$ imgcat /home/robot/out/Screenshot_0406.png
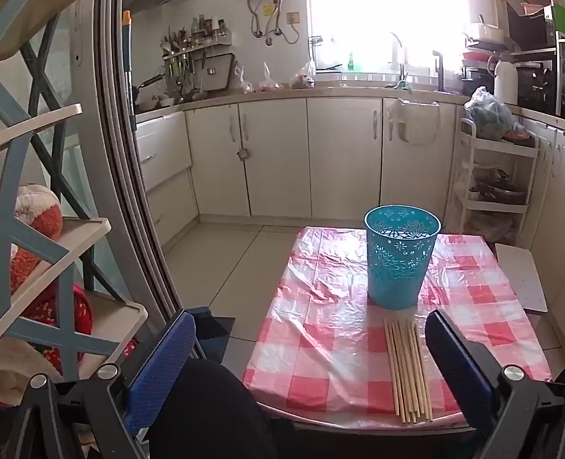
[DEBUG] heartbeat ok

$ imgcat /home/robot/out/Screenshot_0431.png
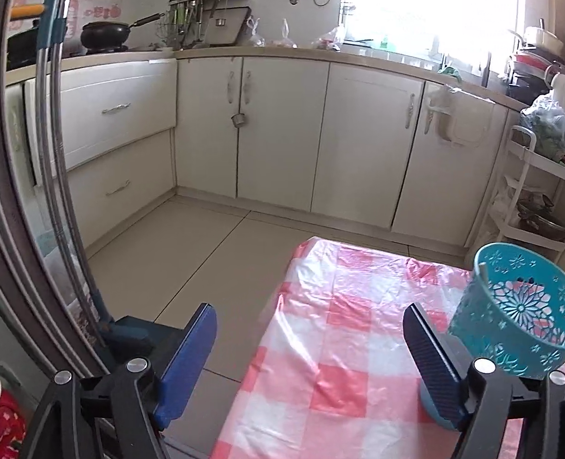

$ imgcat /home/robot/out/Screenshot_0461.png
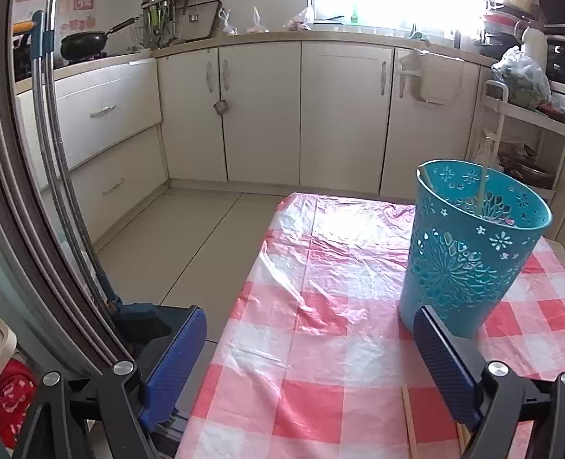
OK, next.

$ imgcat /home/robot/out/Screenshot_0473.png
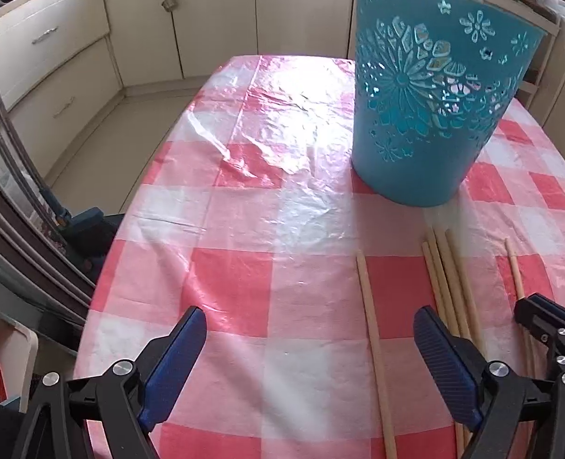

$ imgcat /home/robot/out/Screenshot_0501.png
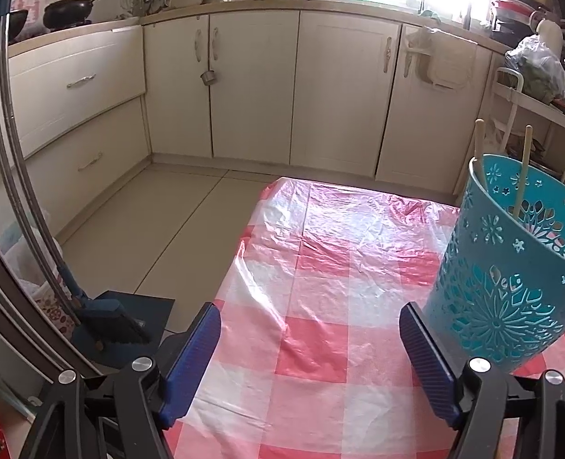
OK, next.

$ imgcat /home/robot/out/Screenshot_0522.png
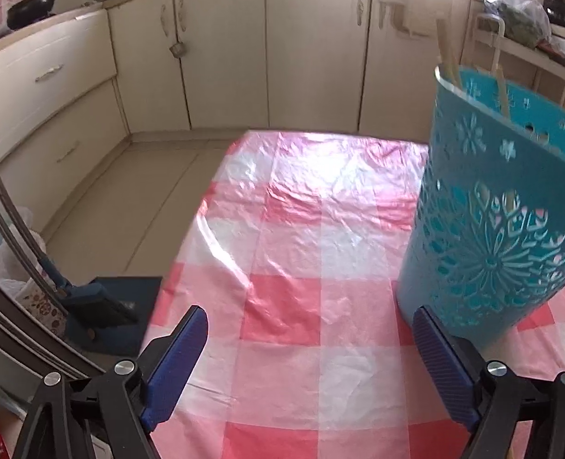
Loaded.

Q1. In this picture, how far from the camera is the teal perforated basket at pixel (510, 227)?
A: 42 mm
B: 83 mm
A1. B

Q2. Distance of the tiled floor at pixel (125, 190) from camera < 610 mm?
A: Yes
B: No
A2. B

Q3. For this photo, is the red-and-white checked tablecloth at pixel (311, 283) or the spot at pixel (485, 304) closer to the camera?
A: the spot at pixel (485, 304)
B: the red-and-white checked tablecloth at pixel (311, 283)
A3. A

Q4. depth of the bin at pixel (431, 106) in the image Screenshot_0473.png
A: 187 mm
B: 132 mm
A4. B

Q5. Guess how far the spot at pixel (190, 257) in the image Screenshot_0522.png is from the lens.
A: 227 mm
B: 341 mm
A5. A

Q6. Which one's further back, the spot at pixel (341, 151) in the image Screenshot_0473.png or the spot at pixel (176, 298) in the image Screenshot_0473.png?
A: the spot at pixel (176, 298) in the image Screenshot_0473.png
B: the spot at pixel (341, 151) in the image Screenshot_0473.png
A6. B

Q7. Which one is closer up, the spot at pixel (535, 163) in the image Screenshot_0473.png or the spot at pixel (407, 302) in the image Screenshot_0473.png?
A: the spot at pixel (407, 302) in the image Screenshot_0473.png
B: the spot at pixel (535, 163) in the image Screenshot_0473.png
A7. A

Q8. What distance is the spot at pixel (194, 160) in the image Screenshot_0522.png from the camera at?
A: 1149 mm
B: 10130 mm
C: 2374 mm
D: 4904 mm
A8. A

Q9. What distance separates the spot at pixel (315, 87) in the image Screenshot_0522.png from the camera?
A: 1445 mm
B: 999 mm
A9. B

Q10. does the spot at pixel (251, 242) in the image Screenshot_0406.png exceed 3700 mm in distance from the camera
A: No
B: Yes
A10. A

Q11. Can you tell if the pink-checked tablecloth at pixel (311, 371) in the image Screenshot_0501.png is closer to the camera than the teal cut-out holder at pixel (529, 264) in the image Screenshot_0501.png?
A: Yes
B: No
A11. B

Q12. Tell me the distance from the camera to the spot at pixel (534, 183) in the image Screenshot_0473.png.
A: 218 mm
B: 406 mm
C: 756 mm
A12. A

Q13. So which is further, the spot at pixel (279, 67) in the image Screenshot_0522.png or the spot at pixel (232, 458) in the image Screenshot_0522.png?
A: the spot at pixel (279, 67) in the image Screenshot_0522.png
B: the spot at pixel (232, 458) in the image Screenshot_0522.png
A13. A

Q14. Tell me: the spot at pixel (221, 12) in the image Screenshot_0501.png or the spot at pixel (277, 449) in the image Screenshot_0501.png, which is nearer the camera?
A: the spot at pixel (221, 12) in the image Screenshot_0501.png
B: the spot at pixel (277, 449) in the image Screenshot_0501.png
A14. B

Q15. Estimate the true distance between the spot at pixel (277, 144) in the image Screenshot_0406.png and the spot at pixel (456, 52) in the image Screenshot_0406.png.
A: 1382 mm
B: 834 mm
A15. A

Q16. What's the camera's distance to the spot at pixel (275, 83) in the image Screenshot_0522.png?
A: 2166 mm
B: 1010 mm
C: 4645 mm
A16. B

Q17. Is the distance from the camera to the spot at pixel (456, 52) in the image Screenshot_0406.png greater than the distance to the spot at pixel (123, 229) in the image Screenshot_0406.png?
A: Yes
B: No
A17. A

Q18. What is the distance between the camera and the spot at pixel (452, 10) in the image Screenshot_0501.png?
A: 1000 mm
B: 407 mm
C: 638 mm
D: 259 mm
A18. A

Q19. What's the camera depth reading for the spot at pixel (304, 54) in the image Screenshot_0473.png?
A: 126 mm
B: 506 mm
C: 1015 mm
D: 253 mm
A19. C

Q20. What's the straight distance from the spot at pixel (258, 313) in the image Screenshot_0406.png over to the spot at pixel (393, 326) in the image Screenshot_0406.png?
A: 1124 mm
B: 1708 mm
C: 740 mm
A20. C

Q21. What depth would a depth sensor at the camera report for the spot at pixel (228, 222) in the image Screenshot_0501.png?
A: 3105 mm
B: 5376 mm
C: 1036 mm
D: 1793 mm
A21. C

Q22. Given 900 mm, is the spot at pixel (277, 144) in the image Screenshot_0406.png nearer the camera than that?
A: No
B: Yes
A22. A

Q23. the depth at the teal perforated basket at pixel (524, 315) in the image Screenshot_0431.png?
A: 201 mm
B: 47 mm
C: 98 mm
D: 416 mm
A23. A

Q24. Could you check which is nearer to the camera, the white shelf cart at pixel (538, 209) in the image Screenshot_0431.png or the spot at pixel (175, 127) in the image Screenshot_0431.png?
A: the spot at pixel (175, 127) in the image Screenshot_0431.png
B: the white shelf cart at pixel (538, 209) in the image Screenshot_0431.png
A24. B

